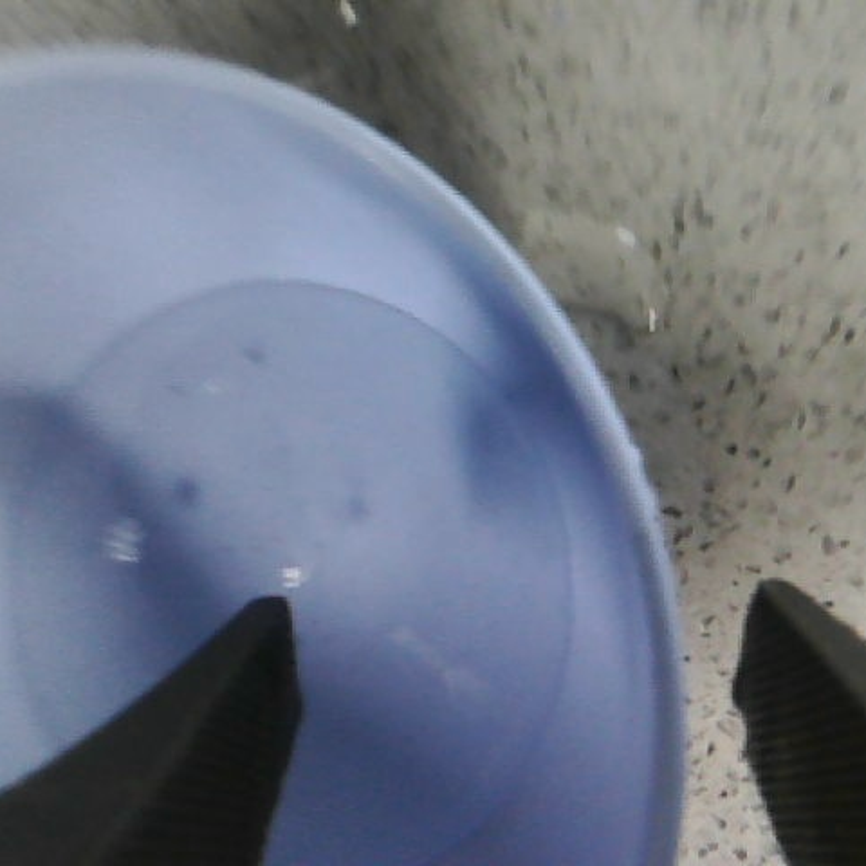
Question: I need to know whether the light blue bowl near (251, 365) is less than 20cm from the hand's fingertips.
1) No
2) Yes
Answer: 2)

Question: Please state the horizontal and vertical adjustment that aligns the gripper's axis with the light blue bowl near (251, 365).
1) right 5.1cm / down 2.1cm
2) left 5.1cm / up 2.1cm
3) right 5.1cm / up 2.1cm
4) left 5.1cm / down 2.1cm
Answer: 2)

